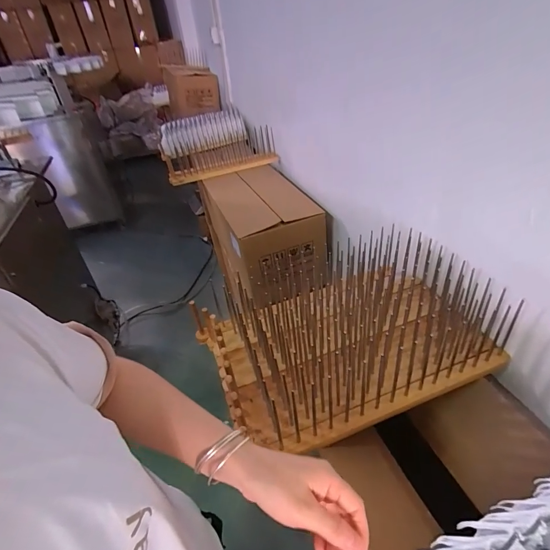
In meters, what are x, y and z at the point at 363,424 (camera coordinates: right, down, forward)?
(0.141, 0.240, 0.543)

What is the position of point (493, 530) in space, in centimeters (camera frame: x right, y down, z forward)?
(22.6, 26.4, 34.9)

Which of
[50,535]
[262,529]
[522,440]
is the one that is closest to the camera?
[50,535]

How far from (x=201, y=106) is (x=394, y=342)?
2.393m

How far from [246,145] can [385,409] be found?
1511 mm

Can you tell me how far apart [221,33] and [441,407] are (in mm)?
1960

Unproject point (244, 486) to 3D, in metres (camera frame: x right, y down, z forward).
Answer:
(-0.028, 0.194, 0.309)

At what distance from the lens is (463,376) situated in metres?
0.582

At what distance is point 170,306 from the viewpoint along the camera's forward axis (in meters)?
2.025

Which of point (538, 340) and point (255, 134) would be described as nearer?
point (538, 340)

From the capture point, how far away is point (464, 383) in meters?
0.581

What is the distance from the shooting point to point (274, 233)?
109.9 cm

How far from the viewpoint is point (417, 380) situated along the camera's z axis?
0.584 m

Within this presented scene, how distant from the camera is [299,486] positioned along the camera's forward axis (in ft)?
0.977

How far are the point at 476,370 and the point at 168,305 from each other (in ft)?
5.698

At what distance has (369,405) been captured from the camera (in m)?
0.557

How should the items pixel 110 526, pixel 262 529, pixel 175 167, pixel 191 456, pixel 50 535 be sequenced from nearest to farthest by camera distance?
pixel 50 535, pixel 110 526, pixel 191 456, pixel 262 529, pixel 175 167

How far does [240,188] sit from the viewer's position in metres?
1.358

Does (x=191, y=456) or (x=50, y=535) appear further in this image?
(x=191, y=456)

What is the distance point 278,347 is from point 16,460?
0.515 metres

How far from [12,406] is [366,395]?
0.502 m

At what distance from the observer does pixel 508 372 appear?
2.031ft

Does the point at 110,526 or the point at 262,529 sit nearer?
the point at 110,526
